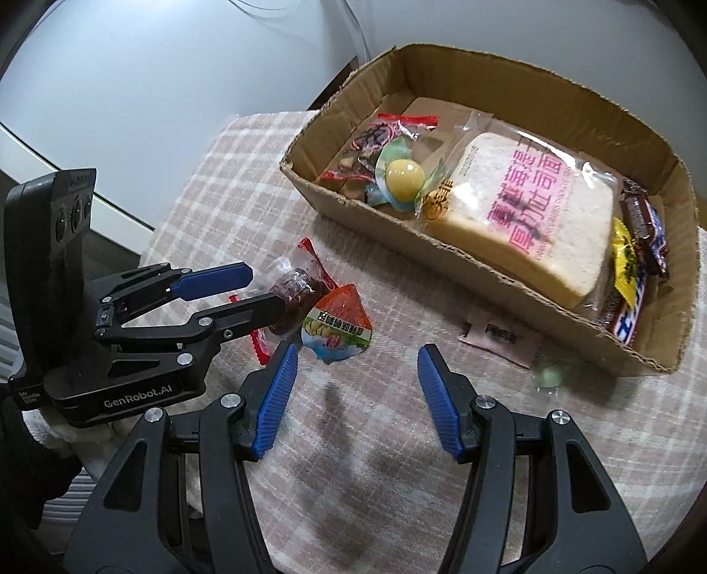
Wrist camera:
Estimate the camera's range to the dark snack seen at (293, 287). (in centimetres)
16.3 centimetres or so.
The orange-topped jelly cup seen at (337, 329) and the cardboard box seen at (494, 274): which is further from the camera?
The orange-topped jelly cup is further.
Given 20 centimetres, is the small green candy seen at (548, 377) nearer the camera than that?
Yes.
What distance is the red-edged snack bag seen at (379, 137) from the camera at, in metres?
0.169 metres, roughly.
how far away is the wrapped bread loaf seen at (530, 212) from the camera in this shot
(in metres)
Depth: 0.118 metres.
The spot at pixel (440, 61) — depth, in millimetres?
That's 167 millimetres.
